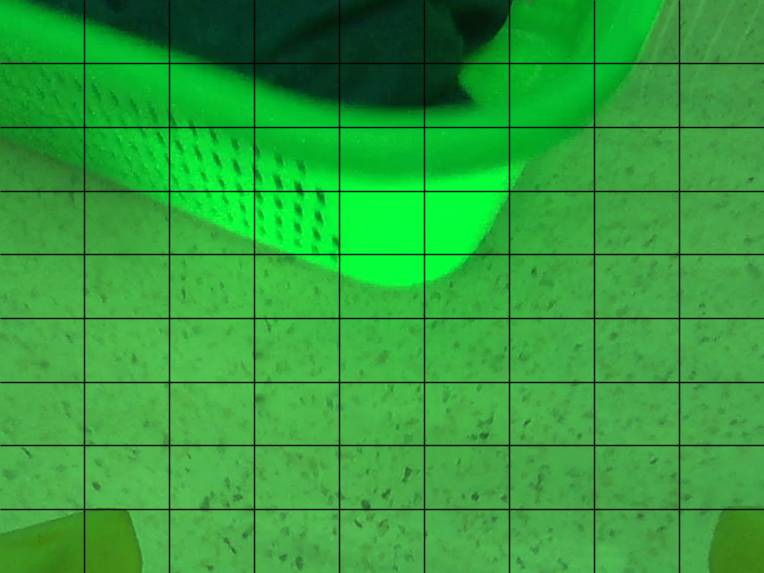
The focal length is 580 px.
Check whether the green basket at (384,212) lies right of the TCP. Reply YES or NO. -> NO
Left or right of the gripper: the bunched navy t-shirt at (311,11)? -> Left
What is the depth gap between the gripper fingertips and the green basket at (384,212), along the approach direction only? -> Around 9.2 cm
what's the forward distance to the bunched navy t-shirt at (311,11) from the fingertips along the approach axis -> Around 16.7 cm
